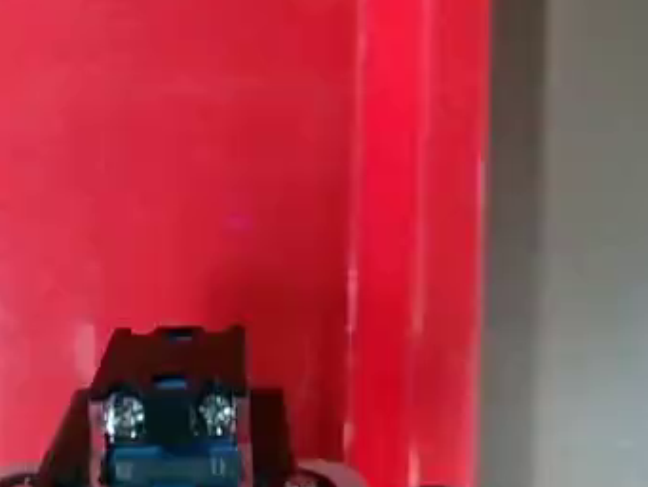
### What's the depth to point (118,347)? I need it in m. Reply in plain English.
0.152 metres or so.

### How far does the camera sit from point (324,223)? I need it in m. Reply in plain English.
0.190 metres or so.

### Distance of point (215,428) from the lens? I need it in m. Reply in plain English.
Maybe 0.137 metres.

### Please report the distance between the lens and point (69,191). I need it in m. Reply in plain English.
Around 0.184 metres.

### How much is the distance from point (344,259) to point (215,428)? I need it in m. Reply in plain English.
My estimate is 0.066 metres.

